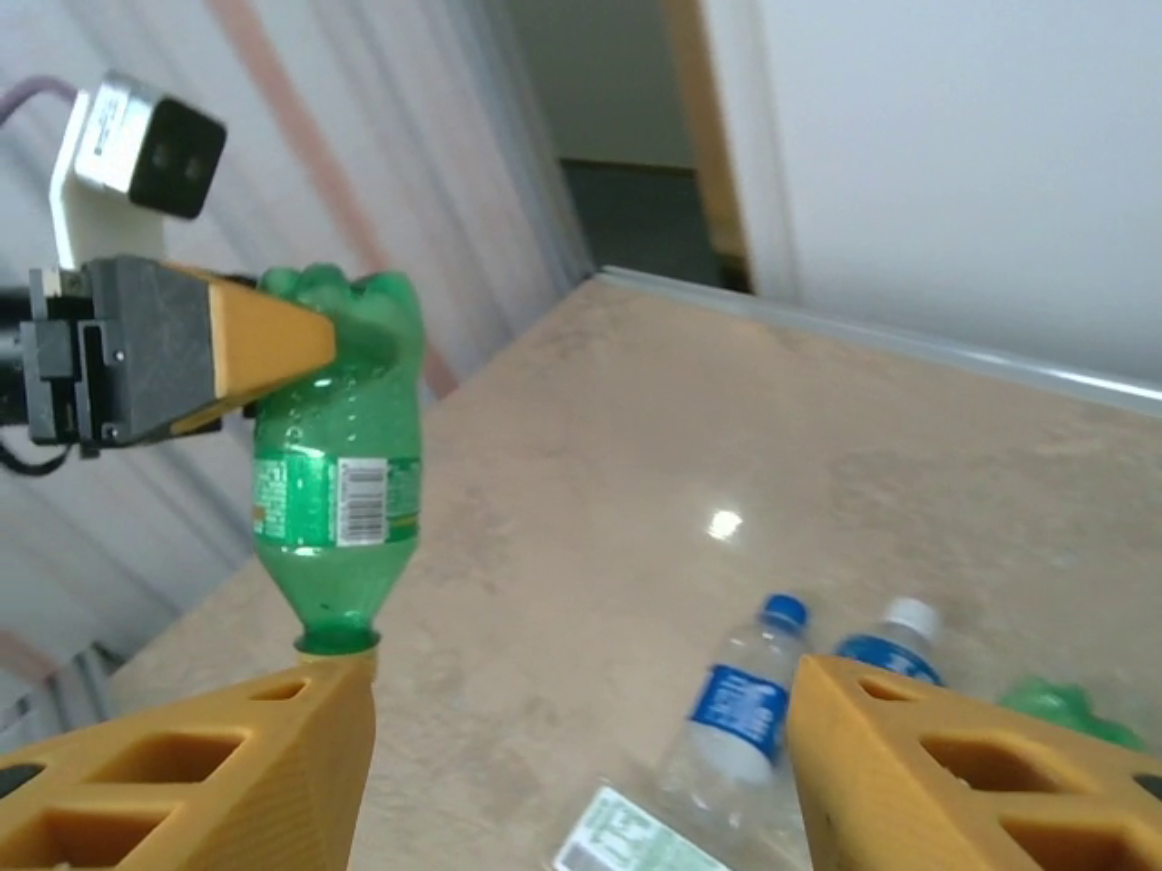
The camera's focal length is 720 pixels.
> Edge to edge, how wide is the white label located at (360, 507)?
roughly 17 millimetres
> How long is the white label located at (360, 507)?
roughly 30 millimetres
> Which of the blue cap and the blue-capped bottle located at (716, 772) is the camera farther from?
the blue cap
